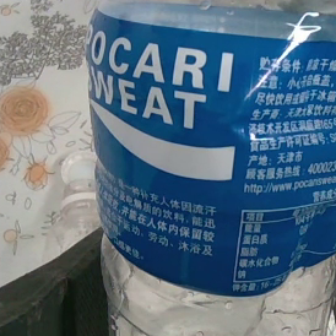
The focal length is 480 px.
Weighing the point at <79, 288> against the blue-label bottle seen at <239, 150> for camera distance, the nearer is the blue-label bottle seen at <239, 150>.
Seen from the camera, the point at <27, 101> lies at a depth of 39.1 cm.
The z-distance from the camera to the point at <69, 233> is 36.0 cm.
A straight line from the blue-label bottle seen at <239, 150> to the point at <107, 71> would be 2.7 cm long.
The point at <234, 265> sits 8.5 cm from the camera.
